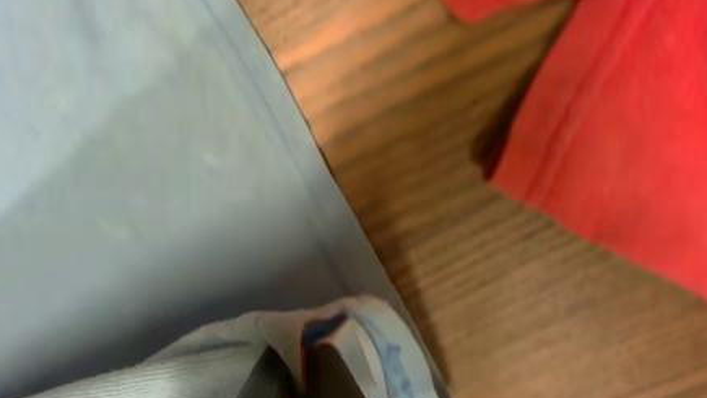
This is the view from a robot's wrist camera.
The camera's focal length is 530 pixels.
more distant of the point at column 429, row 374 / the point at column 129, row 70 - the point at column 429, row 374
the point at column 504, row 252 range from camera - 185mm
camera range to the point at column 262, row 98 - 173mm
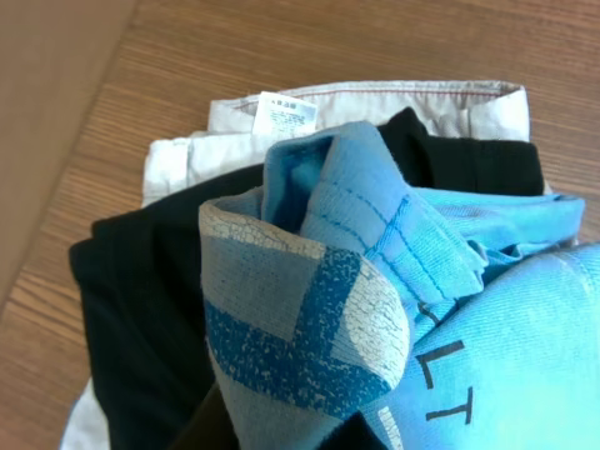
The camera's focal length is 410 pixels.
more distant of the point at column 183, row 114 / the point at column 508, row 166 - the point at column 183, row 114
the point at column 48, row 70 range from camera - 301mm
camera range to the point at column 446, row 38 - 332mm
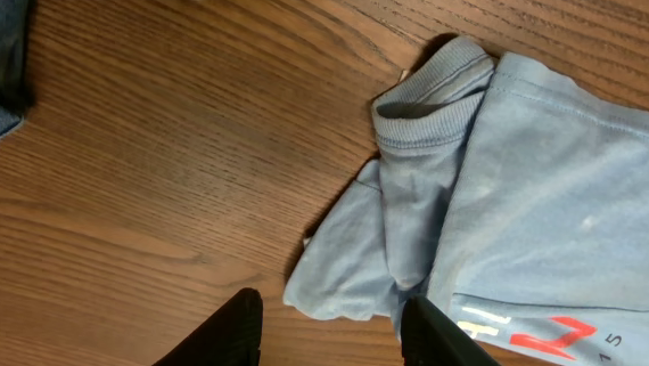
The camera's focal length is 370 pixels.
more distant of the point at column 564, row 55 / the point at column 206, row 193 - the point at column 206, row 193
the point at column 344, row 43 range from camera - 170mm
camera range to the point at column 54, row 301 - 248mm
